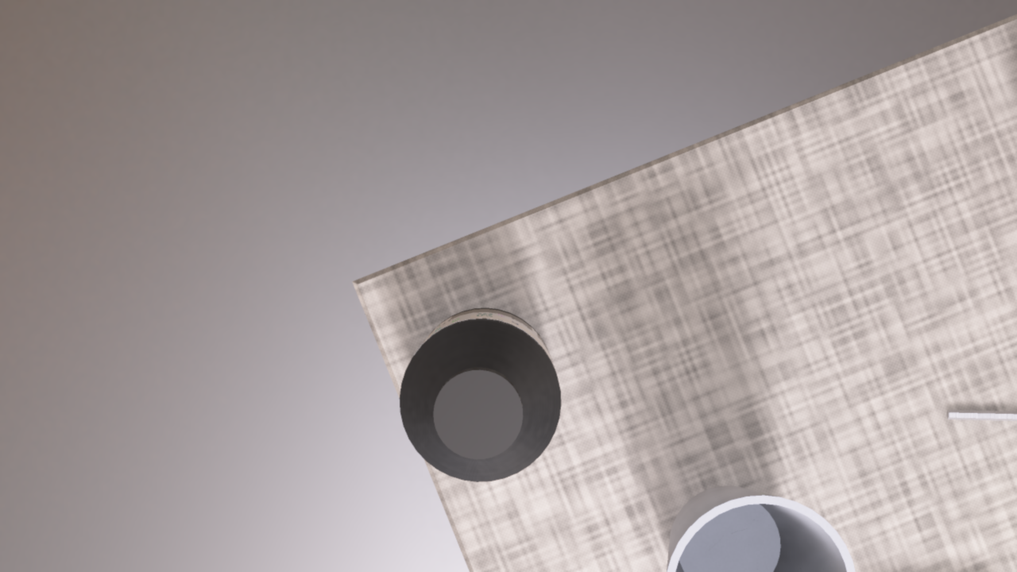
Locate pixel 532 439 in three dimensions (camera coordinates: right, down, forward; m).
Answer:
(0.009, 0.054, 0.704)

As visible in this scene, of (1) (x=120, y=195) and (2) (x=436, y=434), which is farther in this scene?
(1) (x=120, y=195)

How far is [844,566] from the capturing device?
0.732 m

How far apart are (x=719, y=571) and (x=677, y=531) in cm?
7.2

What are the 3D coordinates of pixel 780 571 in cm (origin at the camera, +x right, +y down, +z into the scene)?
(11.3, 11.9, 82.8)

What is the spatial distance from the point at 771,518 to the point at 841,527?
3.1cm

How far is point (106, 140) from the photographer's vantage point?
1.540 metres

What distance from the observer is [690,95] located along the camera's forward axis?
1539 mm

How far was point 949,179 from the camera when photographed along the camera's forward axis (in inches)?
32.93

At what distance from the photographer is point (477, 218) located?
1.542 meters

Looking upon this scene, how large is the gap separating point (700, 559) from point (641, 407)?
0.224 ft

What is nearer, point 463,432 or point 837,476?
point 463,432

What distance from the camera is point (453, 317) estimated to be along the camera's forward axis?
80.4cm

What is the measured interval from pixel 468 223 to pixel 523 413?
85.8 centimetres

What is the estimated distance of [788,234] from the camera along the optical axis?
0.837m

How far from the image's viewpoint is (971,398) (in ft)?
2.752

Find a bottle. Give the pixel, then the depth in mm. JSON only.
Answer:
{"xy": [481, 396], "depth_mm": 666}

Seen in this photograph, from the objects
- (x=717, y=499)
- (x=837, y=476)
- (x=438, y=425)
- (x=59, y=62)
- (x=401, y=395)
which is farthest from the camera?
(x=59, y=62)
